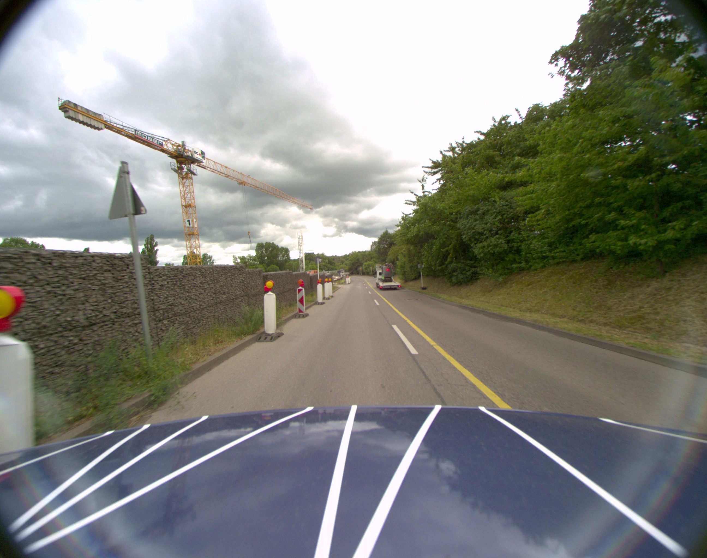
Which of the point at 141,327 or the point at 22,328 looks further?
the point at 141,327

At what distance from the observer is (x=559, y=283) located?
9.34 metres

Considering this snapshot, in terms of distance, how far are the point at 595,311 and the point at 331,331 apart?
7683 millimetres

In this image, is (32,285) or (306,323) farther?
(306,323)

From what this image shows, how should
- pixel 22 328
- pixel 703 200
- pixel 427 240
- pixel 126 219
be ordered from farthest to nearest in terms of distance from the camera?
pixel 427 240 → pixel 703 200 → pixel 126 219 → pixel 22 328

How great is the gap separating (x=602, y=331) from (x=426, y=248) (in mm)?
11683

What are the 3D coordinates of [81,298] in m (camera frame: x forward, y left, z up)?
(3.42, 3.77, -0.23)

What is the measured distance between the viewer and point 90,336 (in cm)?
351

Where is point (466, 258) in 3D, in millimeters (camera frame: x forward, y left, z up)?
(16364, -7376, 1521)

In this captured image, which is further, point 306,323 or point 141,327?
point 306,323

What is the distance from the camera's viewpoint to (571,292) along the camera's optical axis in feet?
27.9

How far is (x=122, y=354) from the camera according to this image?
3836 mm

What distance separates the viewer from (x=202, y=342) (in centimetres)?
537

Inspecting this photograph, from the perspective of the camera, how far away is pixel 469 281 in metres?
16.1

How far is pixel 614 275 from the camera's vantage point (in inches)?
298

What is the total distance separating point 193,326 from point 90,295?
2239 millimetres

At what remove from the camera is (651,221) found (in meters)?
5.86

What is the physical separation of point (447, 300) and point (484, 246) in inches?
140

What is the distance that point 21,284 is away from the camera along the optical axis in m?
2.83

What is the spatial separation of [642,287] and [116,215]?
37.8 feet

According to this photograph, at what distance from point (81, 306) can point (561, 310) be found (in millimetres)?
11435

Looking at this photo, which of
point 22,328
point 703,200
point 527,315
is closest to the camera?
point 22,328

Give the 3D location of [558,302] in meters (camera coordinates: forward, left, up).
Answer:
(8.52, -6.98, -0.71)
